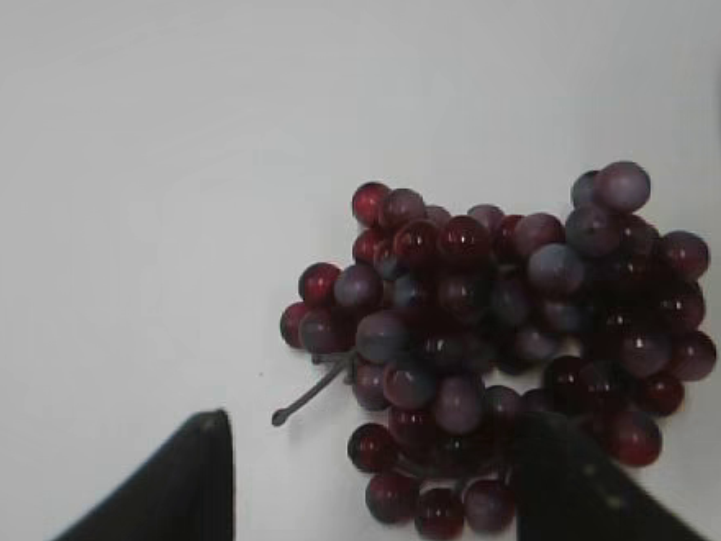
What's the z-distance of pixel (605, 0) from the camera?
Approx. 37.3 cm
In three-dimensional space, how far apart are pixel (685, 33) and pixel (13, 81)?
Approx. 31.0 cm
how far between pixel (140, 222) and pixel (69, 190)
Approx. 3.6 cm
